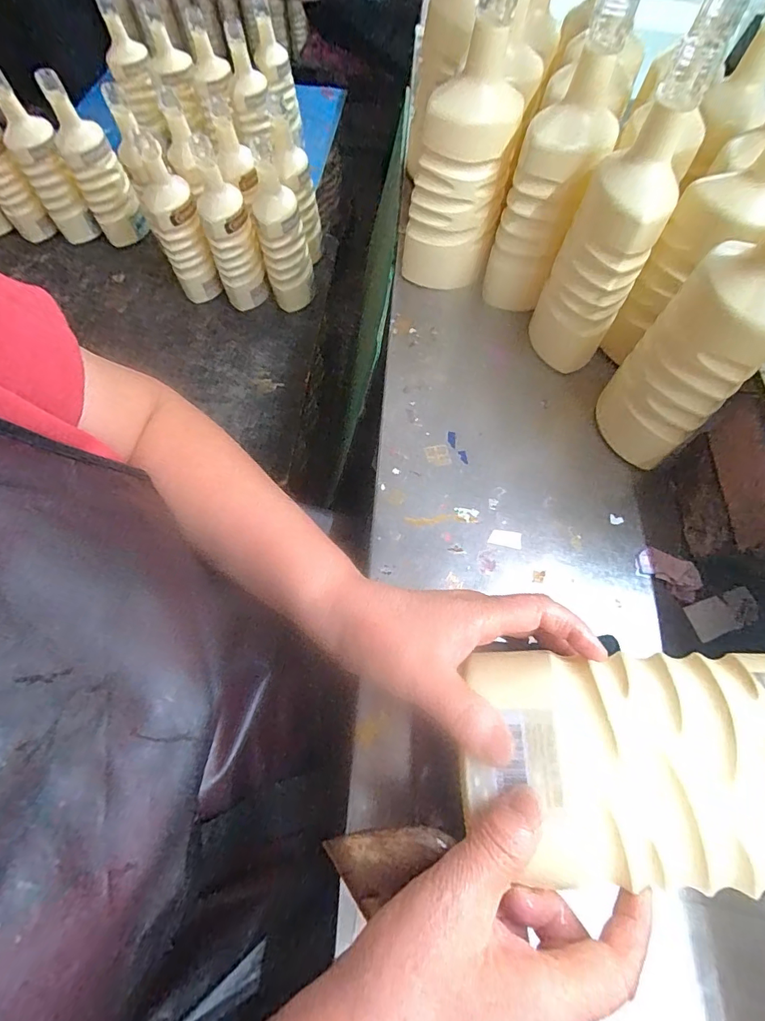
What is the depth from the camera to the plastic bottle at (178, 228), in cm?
74.5
